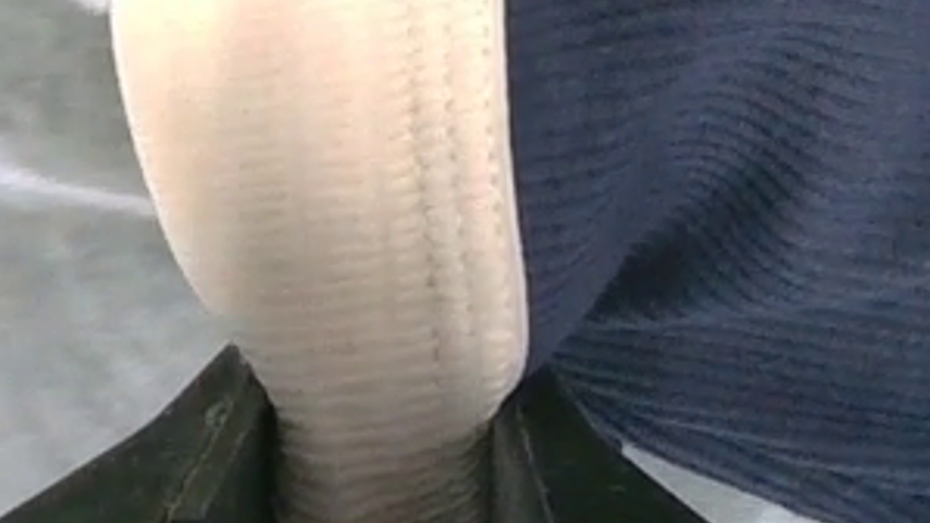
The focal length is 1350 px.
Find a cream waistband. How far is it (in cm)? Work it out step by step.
Location: (328, 160)
Endpoints: (187, 281), (523, 274)
Span in the image = √((523 − 187)² + (281 − 274)²) = 336 px
Real span ≈ 3.0 cm
Depth = focal length × real span ÷ span in the image = 1350 × 3.0 ÷ 336 = 12.1 cm
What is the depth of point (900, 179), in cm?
13.3
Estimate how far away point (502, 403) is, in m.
0.119
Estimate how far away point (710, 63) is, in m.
0.123
